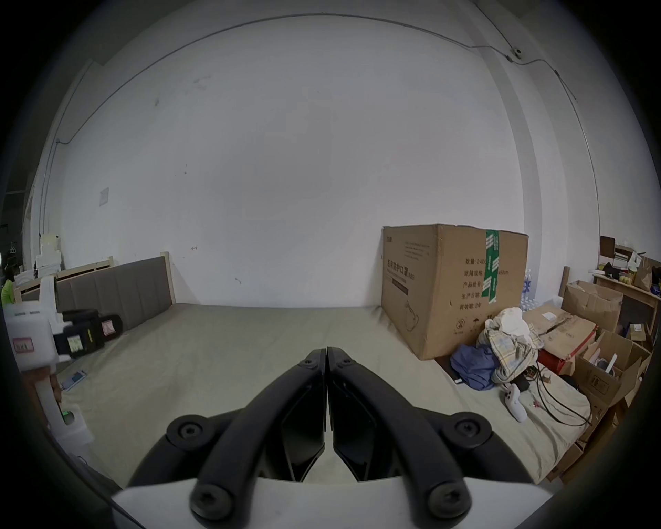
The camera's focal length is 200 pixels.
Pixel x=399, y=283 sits 0.90 m from the camera.
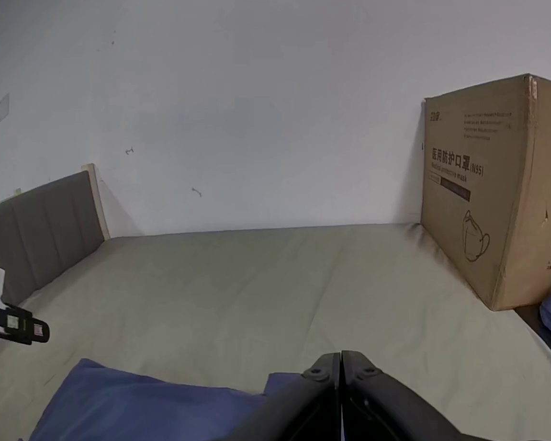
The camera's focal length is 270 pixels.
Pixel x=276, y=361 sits 0.43 m from the camera.
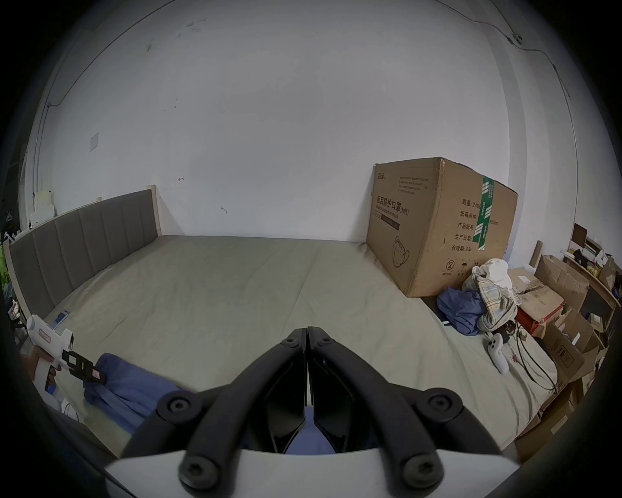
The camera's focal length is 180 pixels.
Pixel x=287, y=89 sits 0.81 m from the camera.
